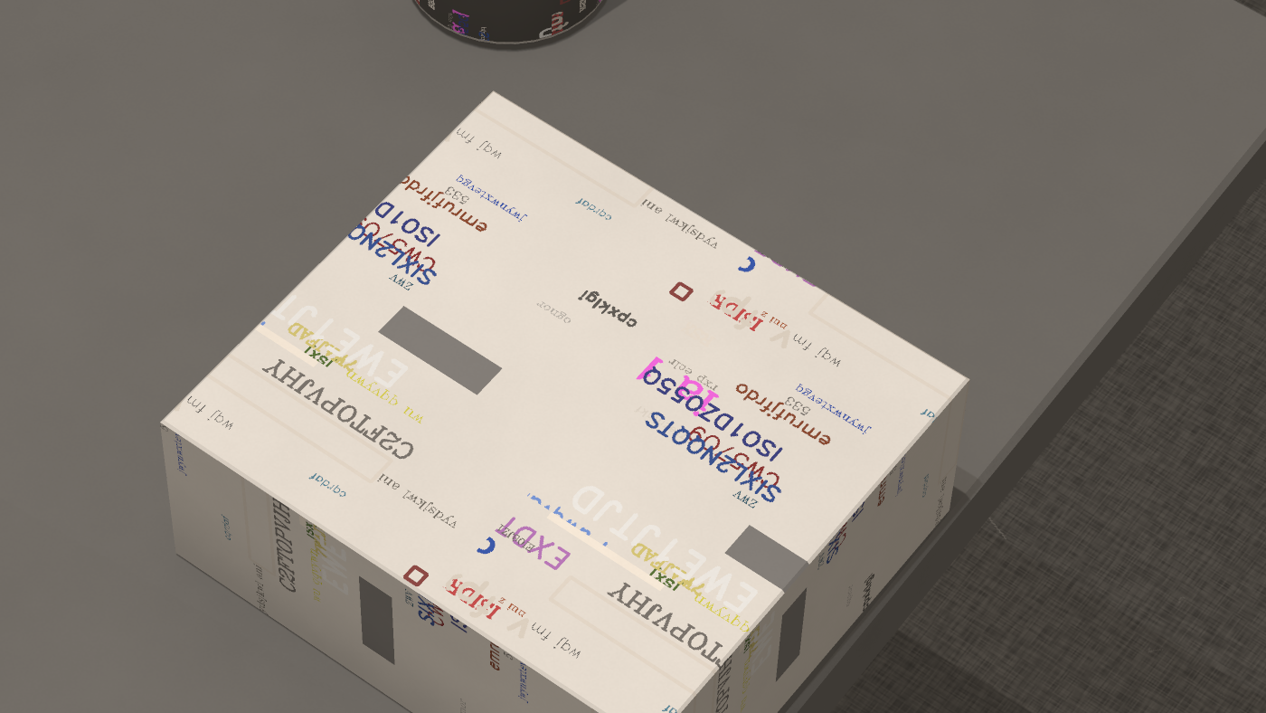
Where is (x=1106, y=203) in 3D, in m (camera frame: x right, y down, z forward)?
(0.143, -0.046, 1.245)

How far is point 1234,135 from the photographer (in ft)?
4.137

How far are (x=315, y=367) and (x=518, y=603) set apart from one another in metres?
0.094

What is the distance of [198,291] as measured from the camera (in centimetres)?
121.7

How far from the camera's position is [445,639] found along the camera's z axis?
3.572 feet

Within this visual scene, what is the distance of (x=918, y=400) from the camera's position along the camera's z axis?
111.9 cm

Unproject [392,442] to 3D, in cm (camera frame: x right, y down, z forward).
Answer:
(-6.5, 2.3, 110.7)

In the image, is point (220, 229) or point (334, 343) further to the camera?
point (220, 229)

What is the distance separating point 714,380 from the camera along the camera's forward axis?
1.121m

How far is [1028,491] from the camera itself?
2120mm

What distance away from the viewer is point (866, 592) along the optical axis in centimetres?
114.9

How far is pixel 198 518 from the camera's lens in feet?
3.729

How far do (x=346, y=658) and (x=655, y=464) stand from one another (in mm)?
106

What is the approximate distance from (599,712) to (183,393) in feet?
0.654

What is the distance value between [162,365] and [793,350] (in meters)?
0.196

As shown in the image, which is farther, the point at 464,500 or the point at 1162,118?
the point at 1162,118

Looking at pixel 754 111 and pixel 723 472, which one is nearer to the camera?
pixel 723 472

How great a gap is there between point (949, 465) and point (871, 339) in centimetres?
4.7

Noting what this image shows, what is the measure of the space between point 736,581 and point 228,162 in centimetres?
25.0

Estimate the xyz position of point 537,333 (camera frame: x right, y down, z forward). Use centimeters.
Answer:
(-2.6, -0.6, 112.9)

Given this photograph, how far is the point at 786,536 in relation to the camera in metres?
1.092
